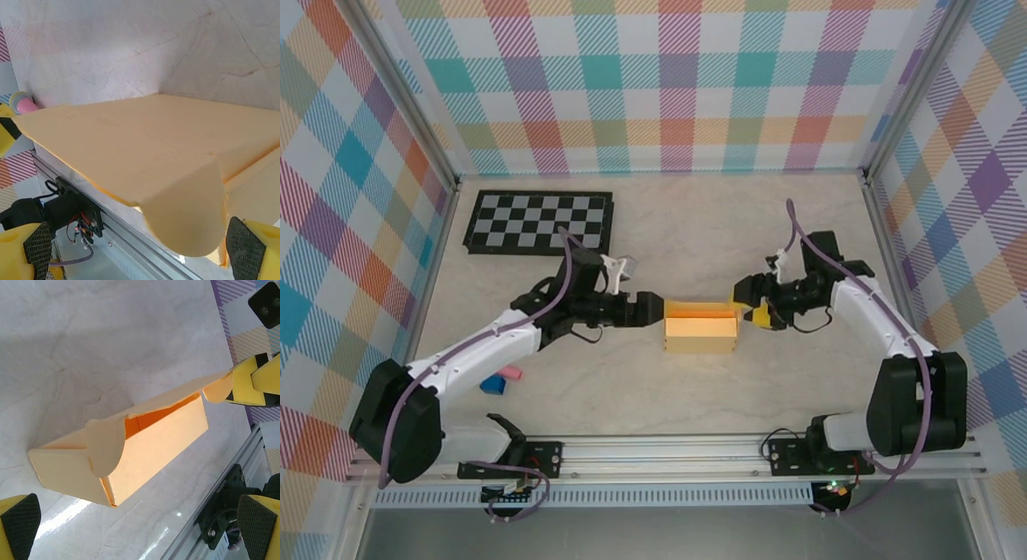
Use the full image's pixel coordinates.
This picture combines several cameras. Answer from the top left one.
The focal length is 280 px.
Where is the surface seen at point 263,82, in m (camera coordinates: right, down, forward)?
(0.084, -0.039, 0.187)

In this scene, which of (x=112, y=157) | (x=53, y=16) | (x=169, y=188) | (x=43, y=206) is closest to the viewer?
(x=169, y=188)

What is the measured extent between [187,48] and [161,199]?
169 millimetres

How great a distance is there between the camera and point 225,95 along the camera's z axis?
21.5 cm

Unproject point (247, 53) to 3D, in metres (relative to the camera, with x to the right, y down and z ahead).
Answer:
(0.074, -0.060, 0.189)

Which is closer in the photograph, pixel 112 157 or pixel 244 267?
pixel 244 267

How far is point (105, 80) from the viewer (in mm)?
350

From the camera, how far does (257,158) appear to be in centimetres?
13.5

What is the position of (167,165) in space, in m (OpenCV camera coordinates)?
(0.011, 0.010, 0.111)

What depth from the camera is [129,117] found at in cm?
18.8

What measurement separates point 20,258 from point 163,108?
0.16m

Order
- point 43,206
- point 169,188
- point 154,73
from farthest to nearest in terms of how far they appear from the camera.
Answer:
1. point 43,206
2. point 154,73
3. point 169,188

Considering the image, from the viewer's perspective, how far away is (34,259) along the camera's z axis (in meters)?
0.08

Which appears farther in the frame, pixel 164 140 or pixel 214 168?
pixel 164 140

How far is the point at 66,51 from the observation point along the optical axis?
1.363 feet

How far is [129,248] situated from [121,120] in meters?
0.34

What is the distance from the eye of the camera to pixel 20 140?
80.3cm

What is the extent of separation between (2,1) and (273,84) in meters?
0.62

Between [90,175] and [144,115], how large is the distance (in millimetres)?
95

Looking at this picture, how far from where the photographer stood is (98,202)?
0.51 meters

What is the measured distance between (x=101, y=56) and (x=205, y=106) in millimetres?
177

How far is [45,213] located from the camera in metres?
0.54

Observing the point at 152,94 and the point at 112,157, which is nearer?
the point at 112,157
